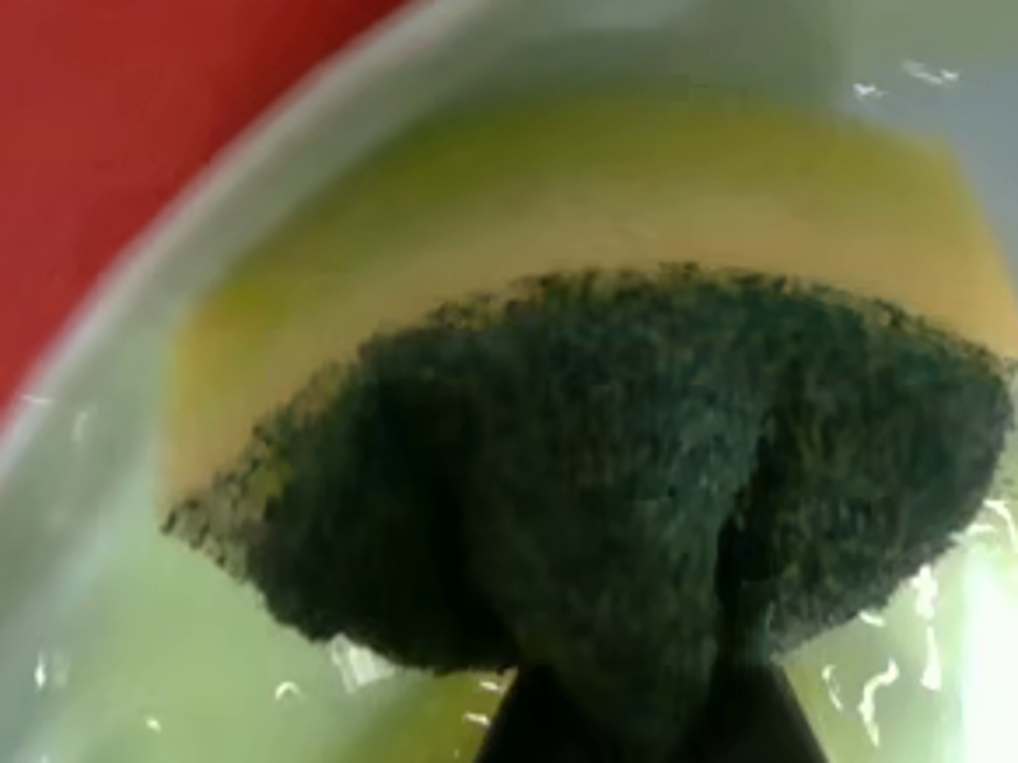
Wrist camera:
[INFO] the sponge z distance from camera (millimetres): 72
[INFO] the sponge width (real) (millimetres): 56
